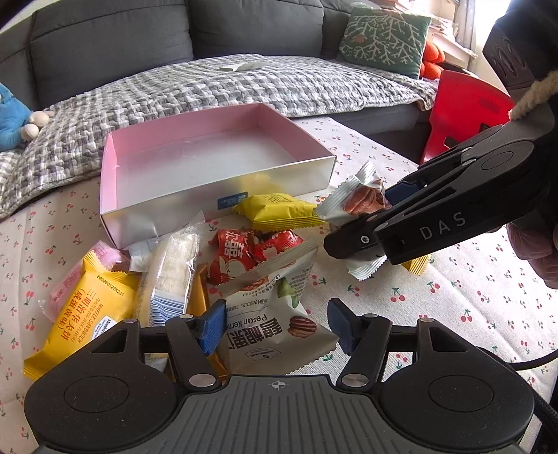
I'd like the distance from the camera to the point at 314,19. (Unit: millimeters) No need to be exact.
Answer:
818 millimeters
At what distance from the camera does the red packet at 243,255 appear in millimeters? No need to be exact. Don't guess: give 'None' if it isn't shown.
Answer:
189 millimeters
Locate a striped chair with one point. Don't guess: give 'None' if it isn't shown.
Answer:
None
